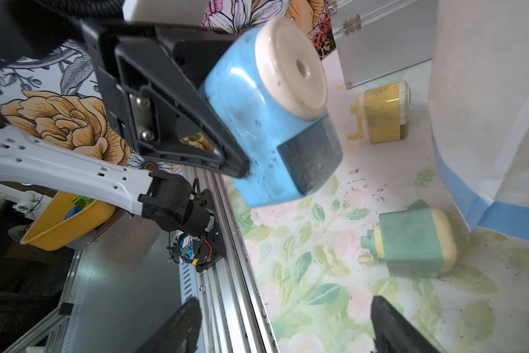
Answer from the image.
Q: fingertips—the teal sharpener at (415, 241) distance, in millimetres? No need to be exact.
A: 168
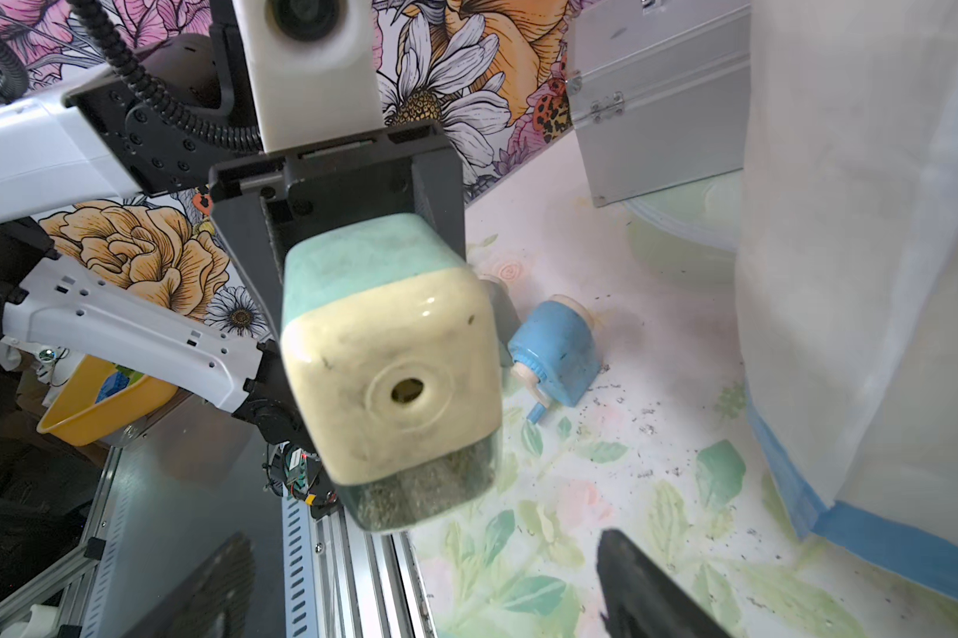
Q: fingertips—the sharpener at (389, 369) distance, in millimetres? No need to be exact.
A: 42
